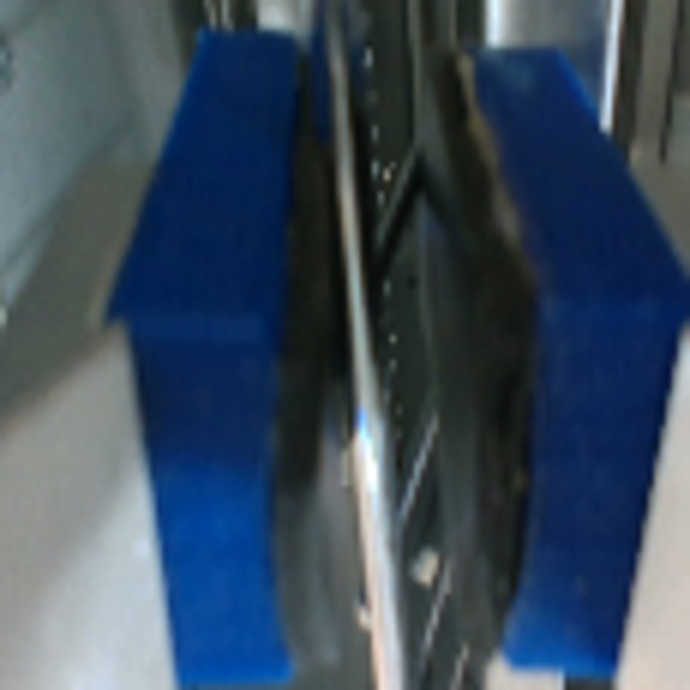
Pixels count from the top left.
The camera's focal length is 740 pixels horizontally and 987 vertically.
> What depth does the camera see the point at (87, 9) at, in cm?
around 13.7cm
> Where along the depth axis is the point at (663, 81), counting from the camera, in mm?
around 258mm
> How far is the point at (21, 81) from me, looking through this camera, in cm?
around 12.5cm
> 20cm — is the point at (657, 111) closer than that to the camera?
nope
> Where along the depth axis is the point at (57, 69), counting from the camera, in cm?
around 13.2cm
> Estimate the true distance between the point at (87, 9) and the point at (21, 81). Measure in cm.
around 1.9cm
